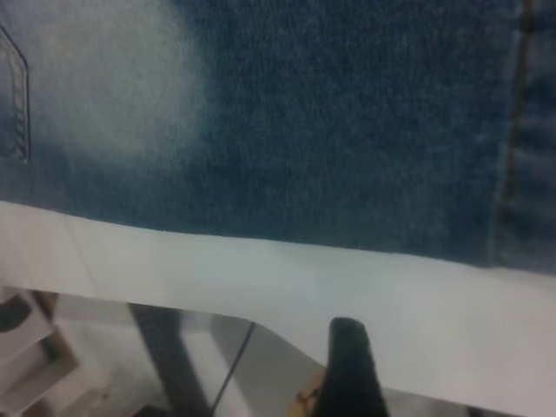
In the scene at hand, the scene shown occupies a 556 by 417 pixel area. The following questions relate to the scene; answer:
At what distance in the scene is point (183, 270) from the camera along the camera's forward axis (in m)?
0.281

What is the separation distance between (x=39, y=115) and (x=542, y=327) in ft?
0.869

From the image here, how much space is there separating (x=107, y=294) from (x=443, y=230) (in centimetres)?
25.3

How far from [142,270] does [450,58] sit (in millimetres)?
218

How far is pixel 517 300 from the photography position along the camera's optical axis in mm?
167

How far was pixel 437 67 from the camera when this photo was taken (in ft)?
0.495

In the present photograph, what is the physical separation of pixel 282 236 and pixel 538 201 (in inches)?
3.91

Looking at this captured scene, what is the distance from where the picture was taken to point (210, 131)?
0.712 feet

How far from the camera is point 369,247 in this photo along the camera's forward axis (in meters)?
0.192

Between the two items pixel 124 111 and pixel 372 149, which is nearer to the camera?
pixel 372 149

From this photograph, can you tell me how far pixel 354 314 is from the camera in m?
0.214

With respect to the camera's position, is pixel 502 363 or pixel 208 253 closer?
pixel 502 363

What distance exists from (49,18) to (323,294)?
0.589 feet

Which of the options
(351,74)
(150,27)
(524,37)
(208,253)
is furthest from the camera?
(208,253)

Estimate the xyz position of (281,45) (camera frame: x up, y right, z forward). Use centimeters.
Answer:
(5.7, 0.3, 18.0)

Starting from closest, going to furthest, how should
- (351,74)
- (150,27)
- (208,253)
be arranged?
(351,74) → (150,27) → (208,253)

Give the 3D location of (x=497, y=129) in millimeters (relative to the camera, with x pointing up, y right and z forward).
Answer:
(23, 62, 148)

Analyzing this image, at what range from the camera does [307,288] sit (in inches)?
8.90

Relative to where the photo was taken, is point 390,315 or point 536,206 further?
point 390,315

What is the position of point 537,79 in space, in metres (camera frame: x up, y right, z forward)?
(0.034, 0.068, 0.137)

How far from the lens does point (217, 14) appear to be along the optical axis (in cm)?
19.0

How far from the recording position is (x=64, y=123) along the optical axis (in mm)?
284

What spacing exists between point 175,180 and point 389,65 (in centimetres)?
12.2
